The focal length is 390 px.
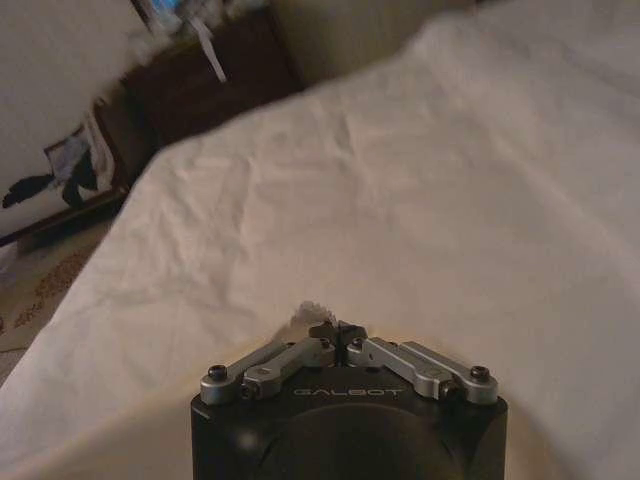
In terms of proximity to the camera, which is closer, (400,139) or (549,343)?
(549,343)

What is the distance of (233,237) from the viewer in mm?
835

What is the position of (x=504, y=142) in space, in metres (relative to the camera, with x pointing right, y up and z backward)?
(0.332, 0.177, -0.681)

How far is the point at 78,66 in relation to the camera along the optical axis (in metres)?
3.168

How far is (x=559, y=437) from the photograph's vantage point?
33.1 centimetres

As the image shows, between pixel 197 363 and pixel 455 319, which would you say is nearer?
pixel 455 319

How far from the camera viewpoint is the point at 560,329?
1.312 ft

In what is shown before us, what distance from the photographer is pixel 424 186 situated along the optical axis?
0.687 m

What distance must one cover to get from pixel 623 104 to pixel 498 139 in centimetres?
18.4

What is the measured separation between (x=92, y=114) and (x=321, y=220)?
8.374ft

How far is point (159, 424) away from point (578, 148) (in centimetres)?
69.4

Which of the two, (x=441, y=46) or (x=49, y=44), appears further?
(x=49, y=44)

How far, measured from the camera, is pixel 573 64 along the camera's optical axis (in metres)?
0.693

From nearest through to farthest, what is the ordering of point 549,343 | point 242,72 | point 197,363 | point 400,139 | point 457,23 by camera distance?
1. point 549,343
2. point 197,363
3. point 400,139
4. point 457,23
5. point 242,72

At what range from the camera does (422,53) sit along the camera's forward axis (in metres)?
1.356

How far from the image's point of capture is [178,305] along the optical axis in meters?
0.696

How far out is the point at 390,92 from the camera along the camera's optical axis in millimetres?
1173

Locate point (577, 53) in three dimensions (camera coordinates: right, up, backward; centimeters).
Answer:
(48.8, 35.3, -72.0)

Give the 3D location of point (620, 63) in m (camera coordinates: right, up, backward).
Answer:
(0.500, 0.295, -0.635)

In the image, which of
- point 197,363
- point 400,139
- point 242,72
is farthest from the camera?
point 242,72

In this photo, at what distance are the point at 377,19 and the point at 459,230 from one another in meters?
3.097

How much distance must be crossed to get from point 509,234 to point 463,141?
0.286m

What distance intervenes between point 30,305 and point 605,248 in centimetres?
315.6
